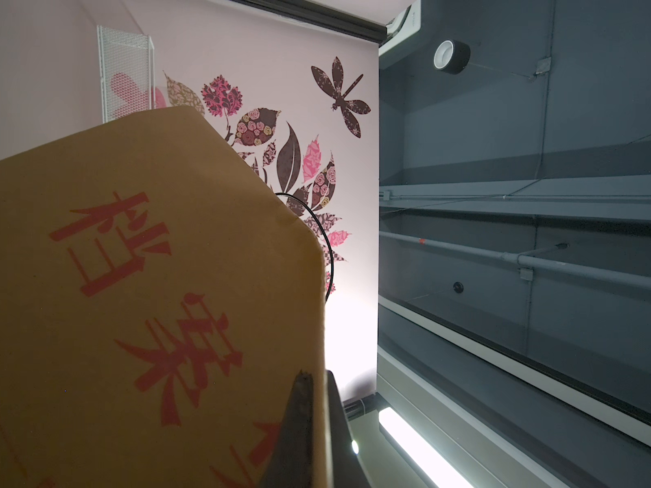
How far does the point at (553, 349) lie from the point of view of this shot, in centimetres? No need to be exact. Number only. 227
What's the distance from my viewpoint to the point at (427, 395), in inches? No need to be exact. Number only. 89
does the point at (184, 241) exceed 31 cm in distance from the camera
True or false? False.
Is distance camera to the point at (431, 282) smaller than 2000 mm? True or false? False.
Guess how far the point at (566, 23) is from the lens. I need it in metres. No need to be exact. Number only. 1.99
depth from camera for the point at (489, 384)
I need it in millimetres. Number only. 2351
